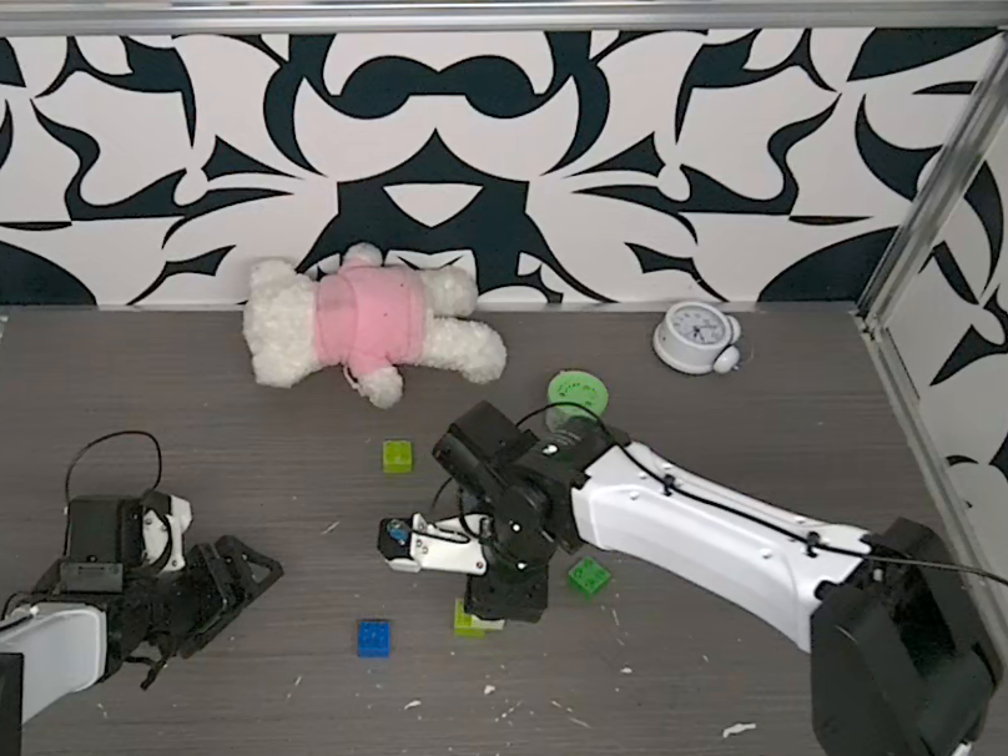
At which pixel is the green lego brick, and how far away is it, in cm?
(586, 579), 96.8 cm
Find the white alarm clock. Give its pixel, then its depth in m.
(690, 336), 1.159 m
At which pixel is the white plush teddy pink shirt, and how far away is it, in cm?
(372, 321), 109.6 cm
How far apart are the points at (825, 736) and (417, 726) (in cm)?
43.7
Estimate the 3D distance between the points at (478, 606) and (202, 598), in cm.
24.4
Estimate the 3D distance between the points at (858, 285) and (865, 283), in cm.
0.8
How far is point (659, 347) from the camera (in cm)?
117.5
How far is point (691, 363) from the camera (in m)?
1.15
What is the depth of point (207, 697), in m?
0.91
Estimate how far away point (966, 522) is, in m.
1.09
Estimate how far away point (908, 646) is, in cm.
53.0
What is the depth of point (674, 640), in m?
0.94
